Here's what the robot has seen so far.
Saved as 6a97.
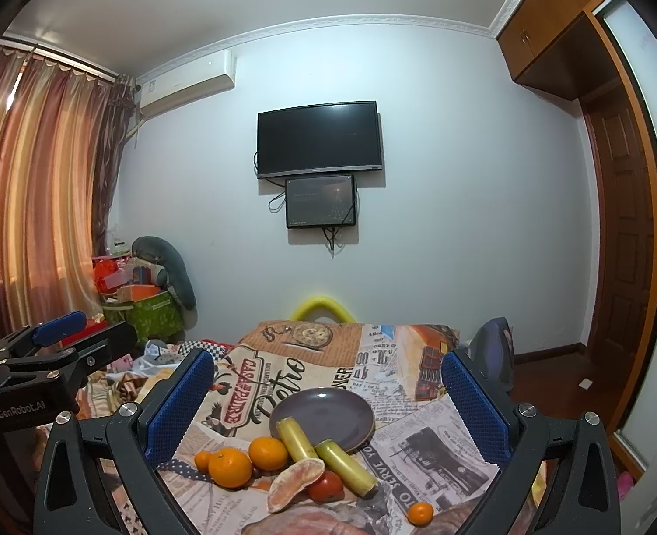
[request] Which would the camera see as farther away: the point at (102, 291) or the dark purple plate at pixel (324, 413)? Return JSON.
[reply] {"result": "point at (102, 291)"}
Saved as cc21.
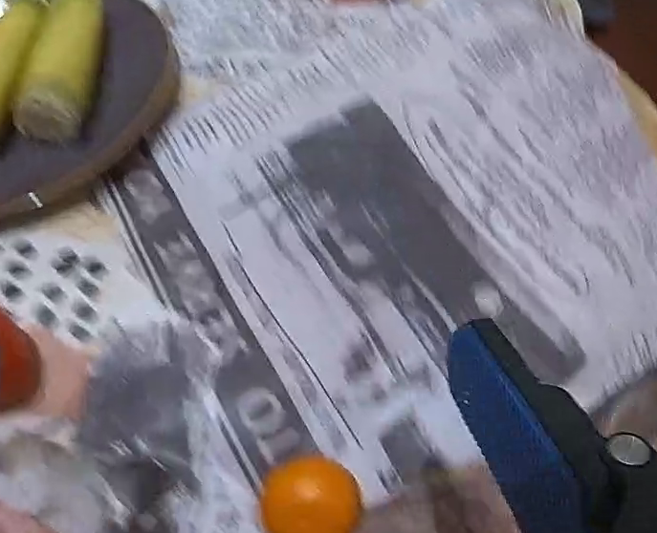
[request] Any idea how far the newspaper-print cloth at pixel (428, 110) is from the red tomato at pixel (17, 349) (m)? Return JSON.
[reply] {"result_m": 0.23}
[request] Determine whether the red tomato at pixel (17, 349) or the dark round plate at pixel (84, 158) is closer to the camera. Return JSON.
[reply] {"result": "red tomato"}
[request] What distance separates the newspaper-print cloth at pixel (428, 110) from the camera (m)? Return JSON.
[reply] {"result_m": 0.30}
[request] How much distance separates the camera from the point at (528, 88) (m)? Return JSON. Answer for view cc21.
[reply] {"result_m": 0.32}
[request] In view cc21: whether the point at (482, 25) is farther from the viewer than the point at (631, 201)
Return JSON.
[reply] {"result": true}
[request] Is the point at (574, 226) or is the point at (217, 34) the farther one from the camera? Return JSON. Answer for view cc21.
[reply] {"result": "point at (217, 34)"}
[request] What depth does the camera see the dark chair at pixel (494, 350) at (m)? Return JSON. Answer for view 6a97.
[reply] {"result_m": 1.29}
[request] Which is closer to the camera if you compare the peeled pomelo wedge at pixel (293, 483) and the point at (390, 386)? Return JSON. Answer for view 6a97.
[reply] {"result": "peeled pomelo wedge at pixel (293, 483)"}
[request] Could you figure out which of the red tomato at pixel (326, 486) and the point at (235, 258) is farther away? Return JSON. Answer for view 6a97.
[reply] {"result": "point at (235, 258)"}
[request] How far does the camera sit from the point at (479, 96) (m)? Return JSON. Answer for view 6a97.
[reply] {"result_m": 1.34}
